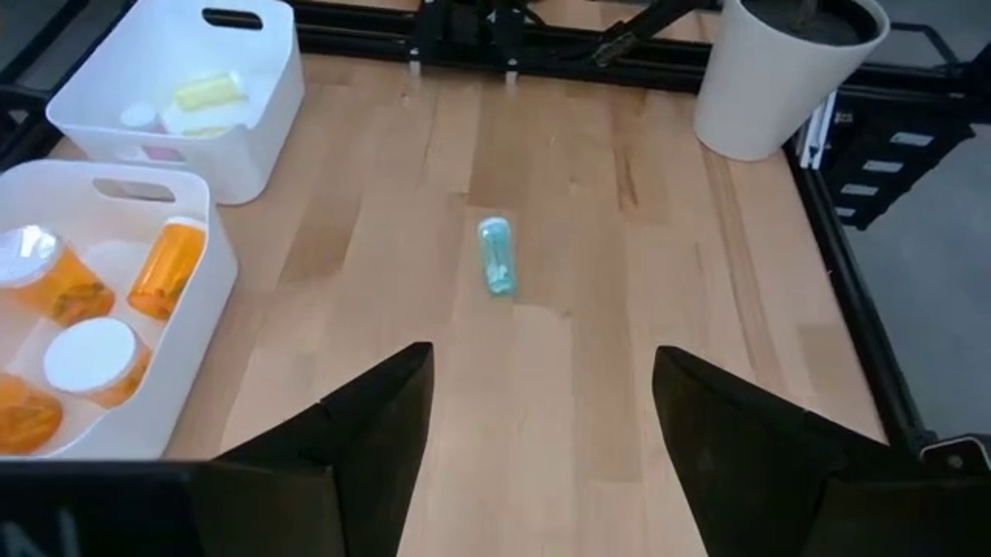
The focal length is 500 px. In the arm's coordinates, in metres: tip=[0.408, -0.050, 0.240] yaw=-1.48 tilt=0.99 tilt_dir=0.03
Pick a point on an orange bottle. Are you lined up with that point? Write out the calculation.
Orange bottle: at (47, 277)
Where the gripper would land if lowered vertically: (481, 553)
Error right in the image ≈ -0.285 m
Error up in the image ≈ 0.141 m
Image right, in the arm's axes = (cos(yaw), sin(yaw)) = (cos(-1.48), sin(-1.48)) = (0.091, -0.996)
Image up, in the arm's axes = (-sin(yaw), cos(yaw)) = (0.996, 0.091)
Move = error right × image right + error up × image up = -0.285 × (0.091, -0.996) + 0.141 × (0.996, 0.091) = (0.115, 0.297) m
New position = tip + move = (0.408, -0.050) + (0.115, 0.297) = (0.523, 0.247) m
Length of the move = √(0.115² + 0.297²) = 0.318 m
Lined up (within 0.02 m)? 0.318 ≥ 0.02, so no
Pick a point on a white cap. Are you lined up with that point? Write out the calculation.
White cap: at (95, 350)
Where the gripper would land if lowered vertically: (481, 553)
Error right in the image ≈ -0.229 m
Error up in the image ≈ 0.088 m
Image right, in the arm's axes = (cos(yaw), sin(yaw)) = (cos(-1.48), sin(-1.48)) = (0.091, -0.996)
Image up, in the arm's axes = (-sin(yaw), cos(yaw)) = (0.996, 0.091)
Move = error right × image right + error up × image up = -0.229 × (0.091, -0.996) + 0.088 × (0.996, 0.091) = (0.067, 0.236) m
New position = tip + move = (0.408, -0.050) + (0.067, 0.236) = (0.475, 0.186) m
Length of the move = √(0.067² + 0.236²) = 0.245 m
Lined up (within 0.02 m)? 0.245 ≥ 0.02, so no
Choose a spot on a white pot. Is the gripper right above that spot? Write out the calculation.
White pot: at (776, 71)
Where the gripper would land if lowered vertically: (481, 553)
Error right in the image ≈ 0.238 m
Error up in the image ≈ 0.355 m
Image right, in the arm's axes = (cos(yaw), sin(yaw)) = (cos(-1.48), sin(-1.48)) = (0.091, -0.996)
Image up, in the arm's axes = (-sin(yaw), cos(yaw)) = (0.996, 0.091)
Move = error right × image right + error up × image up = 0.238 × (0.091, -0.996) + 0.355 × (0.996, 0.091) = (0.375, -0.205) m
New position = tip + move = (0.408, -0.050) + (0.375, -0.205) = (0.783, -0.255) m
Length of the move = √(0.375² + (-0.205)²) = 0.427 m
Lined up (within 0.02 m)? 0.427 ≥ 0.02, so no
